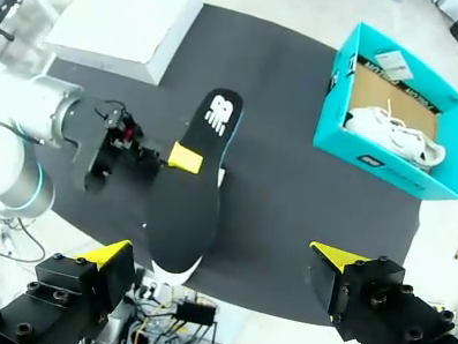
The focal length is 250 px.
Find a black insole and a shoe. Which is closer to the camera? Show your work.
Black insole: pixel (182, 206), depth ≈ 28.7 cm
Shoe: pixel (373, 124), depth ≈ 46.7 cm
Depths: 28.7 < 46.7
Answer: black insole
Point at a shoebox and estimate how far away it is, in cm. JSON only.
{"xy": [375, 73], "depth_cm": 56.1}
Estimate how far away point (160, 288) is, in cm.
108.8
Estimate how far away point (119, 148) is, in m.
0.290
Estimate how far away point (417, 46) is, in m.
1.433
